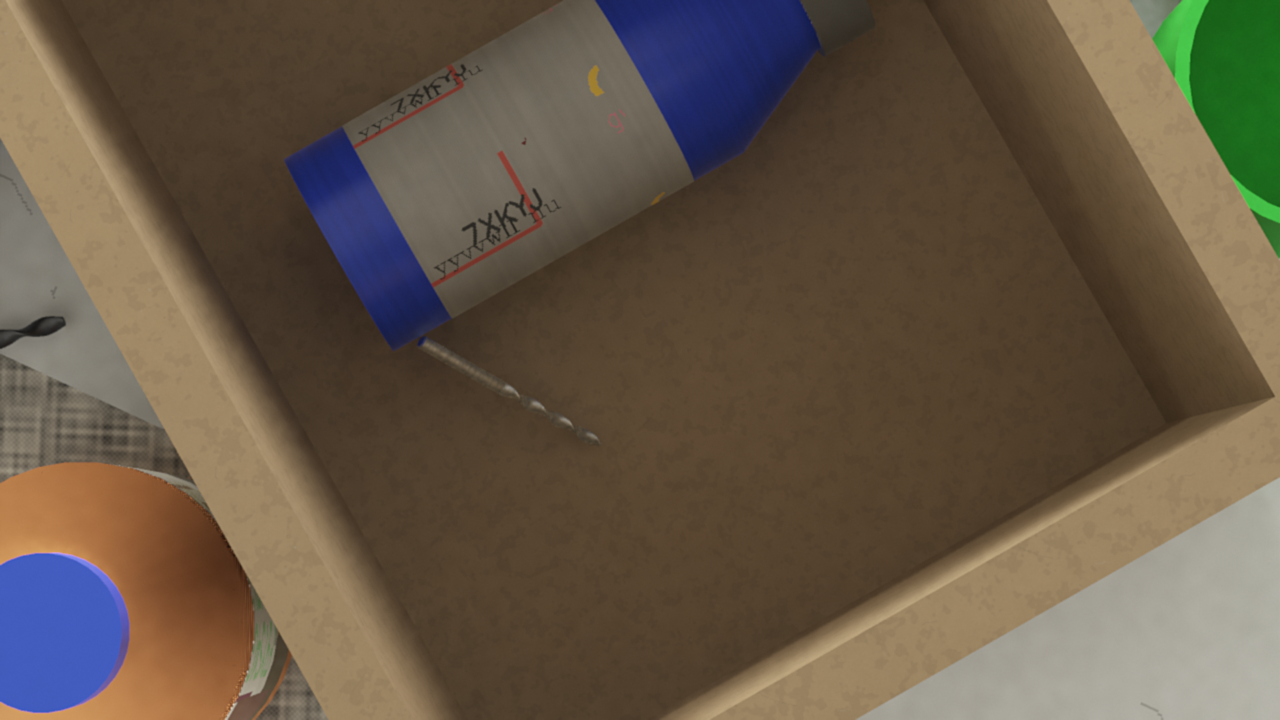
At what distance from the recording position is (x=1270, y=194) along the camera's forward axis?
38.15 inches

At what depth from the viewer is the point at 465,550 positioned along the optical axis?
96.6 cm

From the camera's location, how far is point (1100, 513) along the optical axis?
800 mm

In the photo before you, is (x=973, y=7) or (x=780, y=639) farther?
(x=780, y=639)

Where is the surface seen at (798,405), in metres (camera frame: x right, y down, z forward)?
(0.036, 0.010, 0.968)

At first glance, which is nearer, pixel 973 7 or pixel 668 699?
pixel 973 7

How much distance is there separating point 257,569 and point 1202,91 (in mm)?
283

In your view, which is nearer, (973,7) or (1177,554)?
(973,7)

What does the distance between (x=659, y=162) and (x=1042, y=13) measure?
13.5 centimetres

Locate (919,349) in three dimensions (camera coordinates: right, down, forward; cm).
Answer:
(6.4, -0.2, 96.8)

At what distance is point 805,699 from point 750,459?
0.571 ft

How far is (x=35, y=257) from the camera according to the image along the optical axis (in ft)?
3.191

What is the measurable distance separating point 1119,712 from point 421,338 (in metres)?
0.182

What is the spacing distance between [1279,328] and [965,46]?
166 mm

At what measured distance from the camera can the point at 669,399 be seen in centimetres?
96.8

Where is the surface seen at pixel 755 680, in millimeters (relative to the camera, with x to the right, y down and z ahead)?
(23, 65, 851)

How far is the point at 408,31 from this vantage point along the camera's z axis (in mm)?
972

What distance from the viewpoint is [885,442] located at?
3.174 ft

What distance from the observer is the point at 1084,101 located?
2.715ft

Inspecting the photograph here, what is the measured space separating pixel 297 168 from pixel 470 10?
0.220 feet

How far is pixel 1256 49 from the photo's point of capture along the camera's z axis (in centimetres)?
97.0
